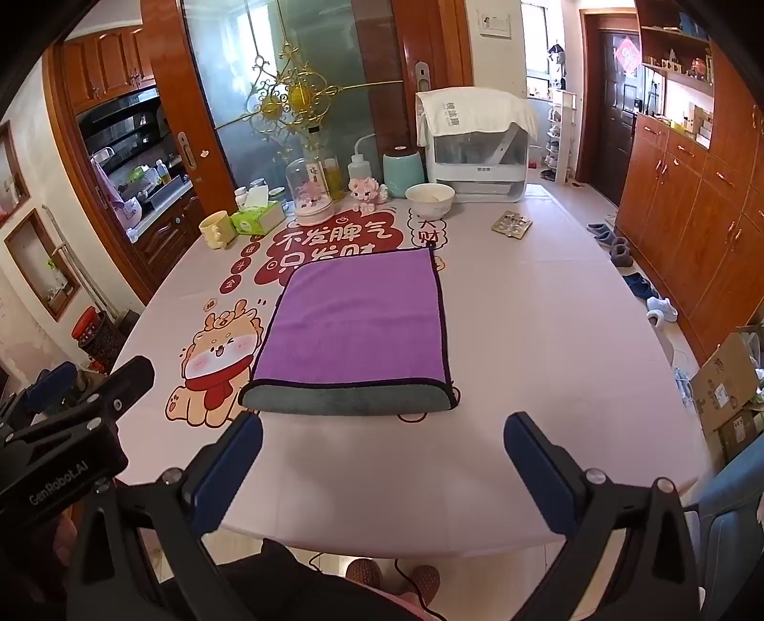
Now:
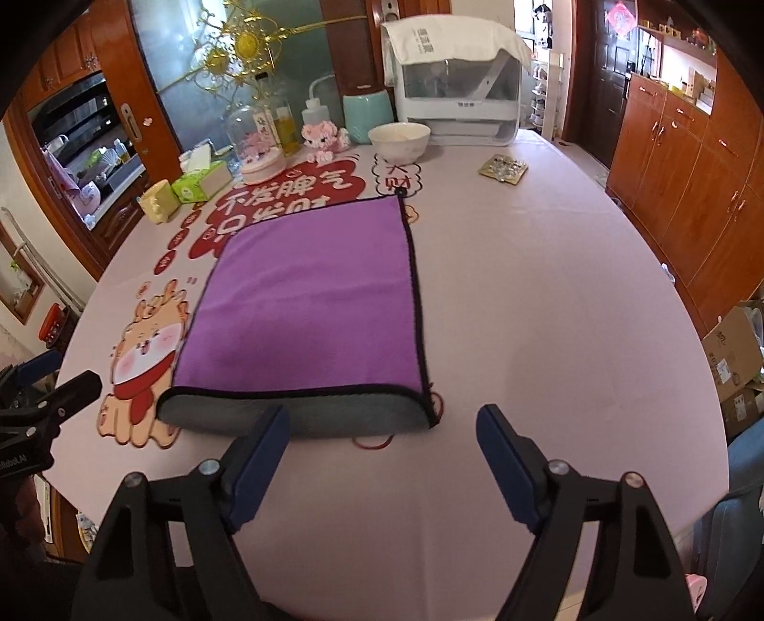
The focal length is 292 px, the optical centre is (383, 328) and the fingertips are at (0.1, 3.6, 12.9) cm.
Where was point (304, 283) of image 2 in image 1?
[361, 311]
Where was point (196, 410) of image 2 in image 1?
[278, 396]
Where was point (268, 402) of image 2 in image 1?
[339, 390]
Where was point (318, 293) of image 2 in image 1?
[373, 318]
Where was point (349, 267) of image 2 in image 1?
[395, 302]
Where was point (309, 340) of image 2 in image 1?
[368, 349]
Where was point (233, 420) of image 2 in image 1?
[310, 403]
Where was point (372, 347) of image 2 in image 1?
[413, 356]
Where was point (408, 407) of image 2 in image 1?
[437, 394]
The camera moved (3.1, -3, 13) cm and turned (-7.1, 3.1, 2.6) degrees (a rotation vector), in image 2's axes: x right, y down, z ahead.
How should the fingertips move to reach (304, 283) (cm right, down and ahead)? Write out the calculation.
Same point in image 1: (361, 311)
Lens distortion: too large to triangulate
Depth by eye ≈ 33.4 cm
Right of the camera ≈ -9.3 cm
Down from the camera ≈ -5.2 cm
Offset = (right, down, depth) - fingertips = (-9.3, -5.2, 33.4) - (0.1, 3.6, 12.9) = (-9.4, -8.8, 20.5) cm
Is that point where the fingertips would close? no
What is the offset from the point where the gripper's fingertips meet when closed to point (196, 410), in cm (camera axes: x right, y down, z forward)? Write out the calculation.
Same point in image 1: (278, 396)
Lens distortion: too large to triangulate
Depth by eye ≈ 24.6 cm
Right of the camera ≈ -19.1 cm
Down from the camera ≈ 8.4 cm
Offset = (right, down, depth) - fingertips = (-19.1, 8.4, 24.6) - (0.1, 3.6, 12.9) = (-19.2, 4.8, 11.7) cm
Is that point where the fingertips would close? no
